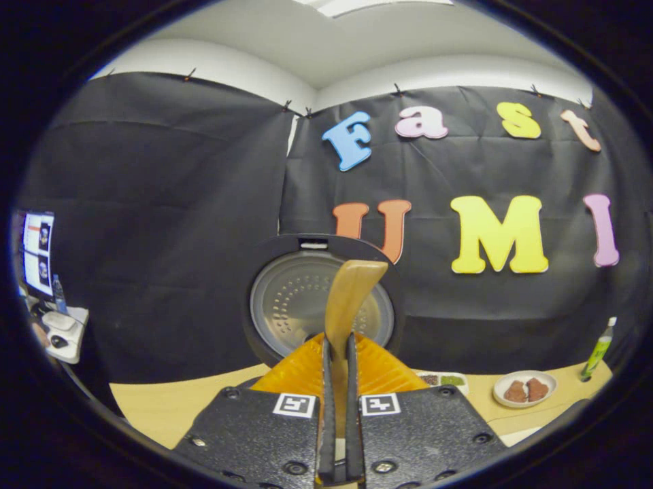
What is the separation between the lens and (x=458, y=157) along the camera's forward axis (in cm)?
68.7

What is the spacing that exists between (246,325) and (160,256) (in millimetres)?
695

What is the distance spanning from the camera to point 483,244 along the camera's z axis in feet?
1.990

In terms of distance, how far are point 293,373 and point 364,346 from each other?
48mm

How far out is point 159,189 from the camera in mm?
690

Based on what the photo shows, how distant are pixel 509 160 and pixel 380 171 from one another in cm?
56.0

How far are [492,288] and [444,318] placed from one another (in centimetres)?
20.2

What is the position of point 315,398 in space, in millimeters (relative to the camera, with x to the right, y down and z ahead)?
(-5, 65, 63)

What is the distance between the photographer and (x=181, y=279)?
754 millimetres

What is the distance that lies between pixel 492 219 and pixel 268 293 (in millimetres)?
747

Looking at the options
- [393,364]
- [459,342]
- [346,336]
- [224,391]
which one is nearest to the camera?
[224,391]

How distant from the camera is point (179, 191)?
2.473 ft

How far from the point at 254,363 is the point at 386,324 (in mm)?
938

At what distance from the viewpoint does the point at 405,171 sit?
80.6 cm

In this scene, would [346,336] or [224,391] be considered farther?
[346,336]

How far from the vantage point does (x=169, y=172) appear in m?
0.713

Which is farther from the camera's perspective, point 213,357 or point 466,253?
point 213,357

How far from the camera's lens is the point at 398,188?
81.0 cm

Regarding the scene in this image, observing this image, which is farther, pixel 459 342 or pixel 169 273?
pixel 169 273

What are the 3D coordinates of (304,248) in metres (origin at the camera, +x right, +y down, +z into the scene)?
(-0.026, 0.005, 0.259)

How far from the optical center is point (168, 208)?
72.7cm

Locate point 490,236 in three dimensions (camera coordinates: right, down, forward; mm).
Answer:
(556, -37, 596)

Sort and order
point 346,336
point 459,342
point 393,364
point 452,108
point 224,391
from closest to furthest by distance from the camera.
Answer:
point 224,391
point 393,364
point 346,336
point 459,342
point 452,108
